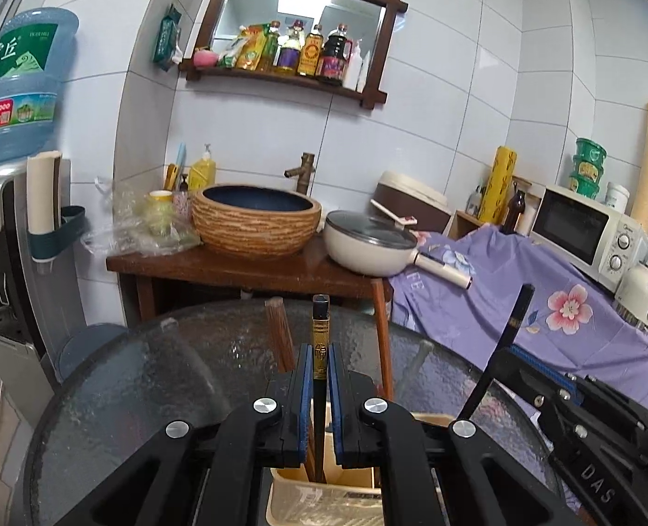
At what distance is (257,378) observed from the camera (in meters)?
0.39

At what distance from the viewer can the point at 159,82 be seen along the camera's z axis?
656 millimetres

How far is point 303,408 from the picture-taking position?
78 millimetres

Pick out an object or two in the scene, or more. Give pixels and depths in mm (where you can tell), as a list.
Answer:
- woven sink basin (258, 220): 663 mm
- brown wooden chopstick (279, 332): 165 mm
- microwave (587, 229)
- purple flowered cloth (532, 317): 701 mm
- lidded white pan (369, 243): 733 mm
- cream utensil basket (323, 506): 148 mm

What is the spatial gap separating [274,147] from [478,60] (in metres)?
1.05

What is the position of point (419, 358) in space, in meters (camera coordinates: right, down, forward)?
(0.187, 0.186, 0.513)

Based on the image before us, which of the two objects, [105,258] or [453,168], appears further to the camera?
[453,168]

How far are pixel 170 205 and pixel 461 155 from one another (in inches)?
47.07

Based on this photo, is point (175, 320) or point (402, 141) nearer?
point (175, 320)

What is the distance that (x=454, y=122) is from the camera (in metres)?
1.06

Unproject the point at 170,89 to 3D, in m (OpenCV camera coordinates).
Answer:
(-0.536, -0.622, 0.759)

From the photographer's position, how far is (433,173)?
115.0 centimetres

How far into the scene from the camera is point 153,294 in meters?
0.67

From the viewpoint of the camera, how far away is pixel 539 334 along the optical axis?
2.123ft

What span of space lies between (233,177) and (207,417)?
2.943ft

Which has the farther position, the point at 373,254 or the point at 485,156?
the point at 485,156

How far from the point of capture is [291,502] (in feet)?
0.49

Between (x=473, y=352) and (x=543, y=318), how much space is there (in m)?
0.27
